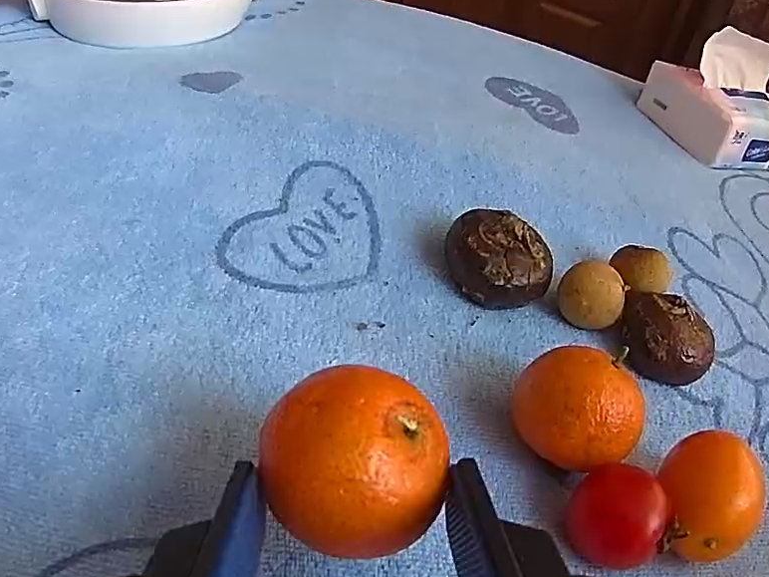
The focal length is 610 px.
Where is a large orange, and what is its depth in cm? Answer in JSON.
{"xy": [353, 455], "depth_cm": 10.7}
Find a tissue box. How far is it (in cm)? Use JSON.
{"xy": [723, 128], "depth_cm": 37.2}
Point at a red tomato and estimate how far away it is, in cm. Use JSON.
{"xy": [619, 514], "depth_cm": 14.0}
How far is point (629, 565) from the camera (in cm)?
14.2
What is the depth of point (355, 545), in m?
0.110
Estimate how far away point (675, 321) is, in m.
0.206
